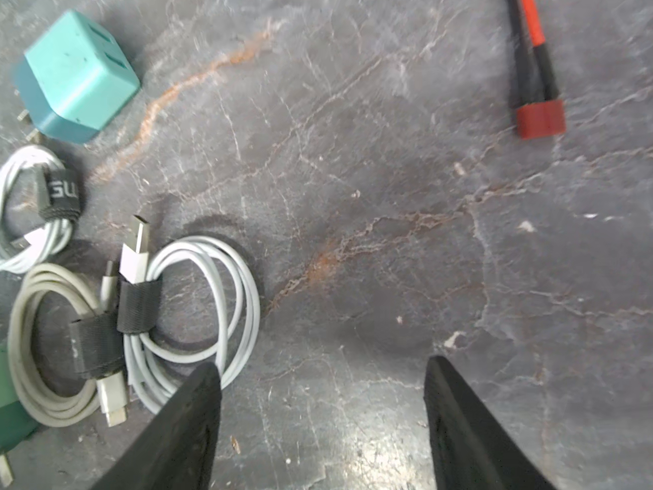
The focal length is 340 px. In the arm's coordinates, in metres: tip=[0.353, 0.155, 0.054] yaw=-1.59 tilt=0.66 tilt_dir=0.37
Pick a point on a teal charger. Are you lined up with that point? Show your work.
Teal charger: pixel (76, 81)
Going straight down, the gripper lands at: (350, 346)
Gap right in the image ≈ -0.119 m
Gap up in the image ≈ 0.107 m
Image right, in the arm's axes = (cos(yaw), sin(yaw)) = (cos(-1.59), sin(-1.59)) = (-0.019, -1.000)
Image up, in the arm's axes = (-sin(yaw), cos(yaw)) = (1.000, -0.019)
Move = gap right × image right + gap up × image up = -0.119 × (-0.019, -1.000) + 0.107 × (1.000, -0.019) = (0.109, 0.117) m
New position = tip + move = (0.353, 0.155) + (0.109, 0.117) = (0.462, 0.272) m
Length of the move = √(0.109² + 0.117²) = 0.160 m
Lined up (within 0.02 m)? 0.160 ≥ 0.02, so no
